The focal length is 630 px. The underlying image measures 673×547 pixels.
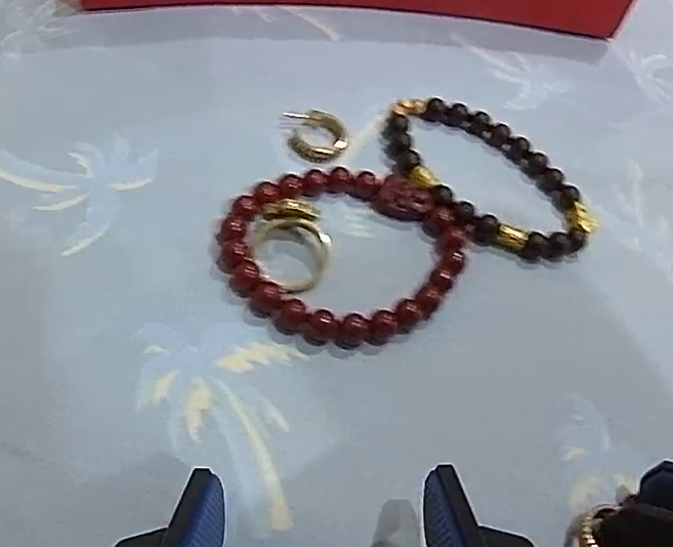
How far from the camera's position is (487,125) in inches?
8.08

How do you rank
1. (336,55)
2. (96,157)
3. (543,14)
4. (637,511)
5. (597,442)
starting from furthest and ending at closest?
(543,14) → (336,55) → (96,157) → (597,442) → (637,511)

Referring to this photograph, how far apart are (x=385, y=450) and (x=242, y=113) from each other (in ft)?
0.371

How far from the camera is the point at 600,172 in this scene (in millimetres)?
211

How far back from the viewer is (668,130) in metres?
0.238

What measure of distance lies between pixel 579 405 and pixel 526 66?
0.473 ft

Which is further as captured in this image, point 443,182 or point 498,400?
point 443,182

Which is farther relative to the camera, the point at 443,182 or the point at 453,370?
the point at 443,182

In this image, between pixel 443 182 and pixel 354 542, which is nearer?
pixel 354 542

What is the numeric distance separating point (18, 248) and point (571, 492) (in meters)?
0.156

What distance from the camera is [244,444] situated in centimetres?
13.6

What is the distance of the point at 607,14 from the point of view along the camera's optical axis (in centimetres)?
25.3

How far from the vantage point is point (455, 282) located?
17.1cm

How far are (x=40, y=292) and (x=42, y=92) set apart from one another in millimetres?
78

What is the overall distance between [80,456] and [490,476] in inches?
3.76

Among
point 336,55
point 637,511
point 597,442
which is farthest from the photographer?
point 336,55

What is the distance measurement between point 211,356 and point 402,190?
73 mm

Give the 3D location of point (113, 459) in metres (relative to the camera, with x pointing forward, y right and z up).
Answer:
(0.128, -0.049, -0.041)

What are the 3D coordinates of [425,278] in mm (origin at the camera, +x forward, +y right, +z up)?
(171, 24, -1)

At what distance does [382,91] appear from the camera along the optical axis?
0.694 ft

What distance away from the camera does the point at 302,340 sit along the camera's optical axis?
0.504 ft

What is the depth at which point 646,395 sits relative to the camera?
6.41 inches

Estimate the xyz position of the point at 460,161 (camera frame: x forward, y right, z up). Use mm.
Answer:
(199, 40, 37)
